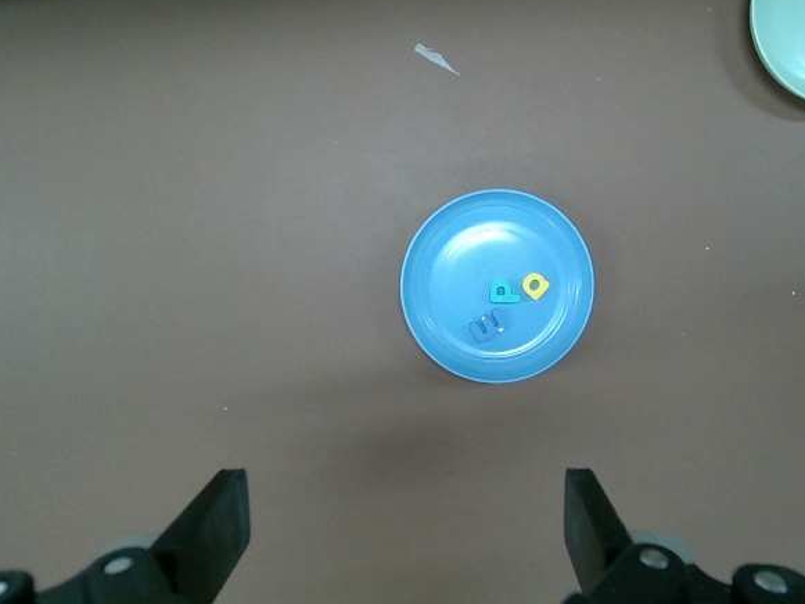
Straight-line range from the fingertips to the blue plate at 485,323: 40.1 centimetres.
